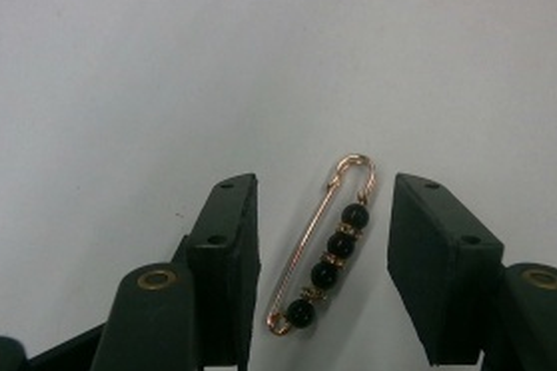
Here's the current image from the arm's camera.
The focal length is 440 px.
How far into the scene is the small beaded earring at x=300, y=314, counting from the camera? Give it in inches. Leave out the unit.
4.6

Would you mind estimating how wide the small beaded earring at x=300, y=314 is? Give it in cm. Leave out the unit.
1.4

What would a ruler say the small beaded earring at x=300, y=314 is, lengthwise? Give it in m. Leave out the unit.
0.056

